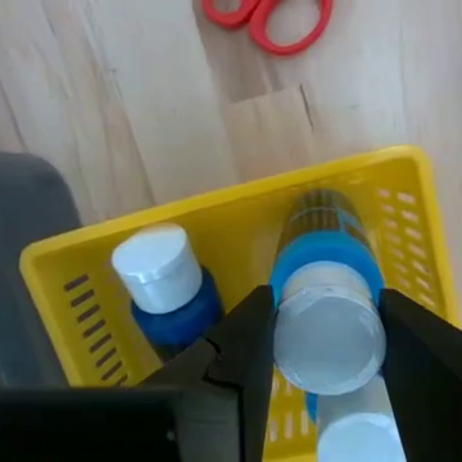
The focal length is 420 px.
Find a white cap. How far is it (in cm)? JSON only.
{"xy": [154, 262], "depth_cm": 14.4}
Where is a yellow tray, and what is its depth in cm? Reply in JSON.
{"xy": [231, 218], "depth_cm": 20.2}
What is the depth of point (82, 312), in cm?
17.5
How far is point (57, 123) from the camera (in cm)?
20.0
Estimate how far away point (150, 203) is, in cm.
20.7
